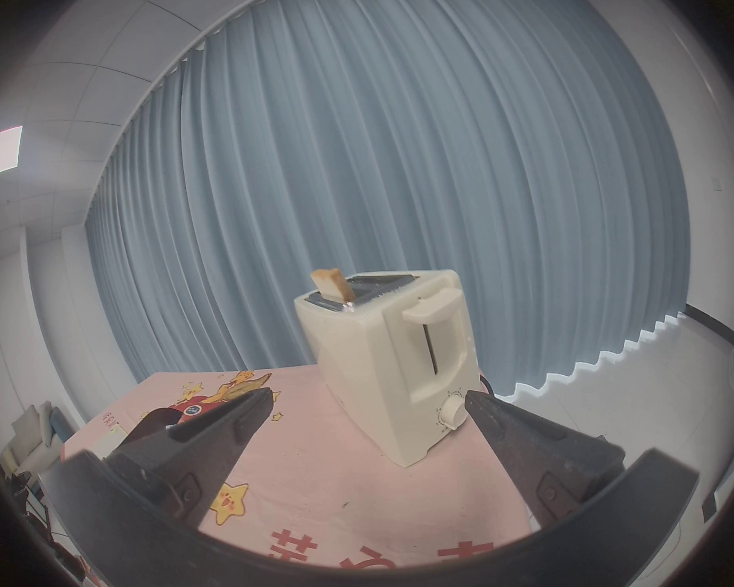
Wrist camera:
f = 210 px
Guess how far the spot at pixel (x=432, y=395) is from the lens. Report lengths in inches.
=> 6.2
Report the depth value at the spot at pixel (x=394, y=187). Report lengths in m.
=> 0.737
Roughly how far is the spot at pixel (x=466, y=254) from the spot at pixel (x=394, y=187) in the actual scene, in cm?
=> 39.4
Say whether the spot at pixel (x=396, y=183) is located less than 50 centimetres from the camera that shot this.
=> No
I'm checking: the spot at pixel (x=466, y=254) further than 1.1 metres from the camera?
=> No
